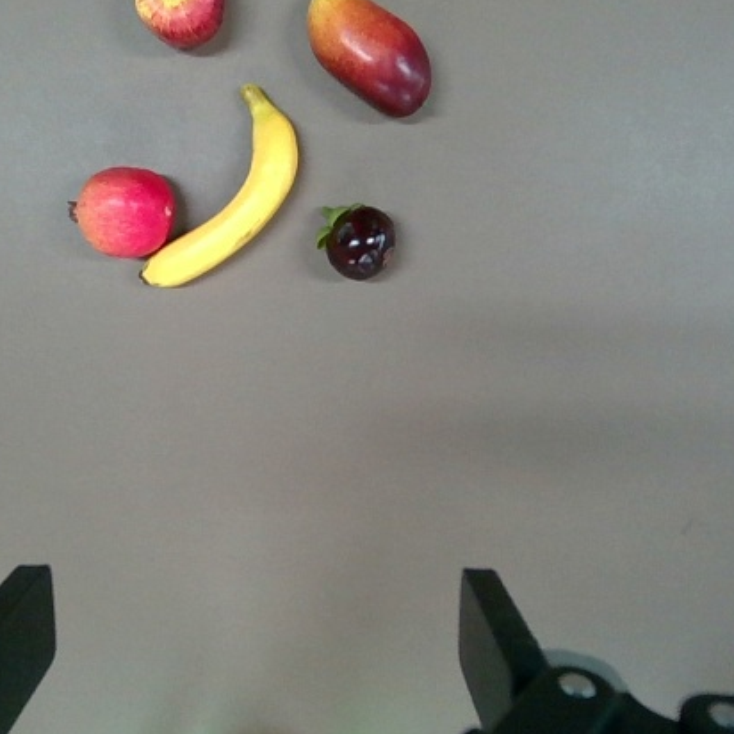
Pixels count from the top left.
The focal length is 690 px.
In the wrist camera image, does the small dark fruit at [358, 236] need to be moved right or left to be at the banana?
left
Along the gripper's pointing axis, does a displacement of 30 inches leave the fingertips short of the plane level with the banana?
no
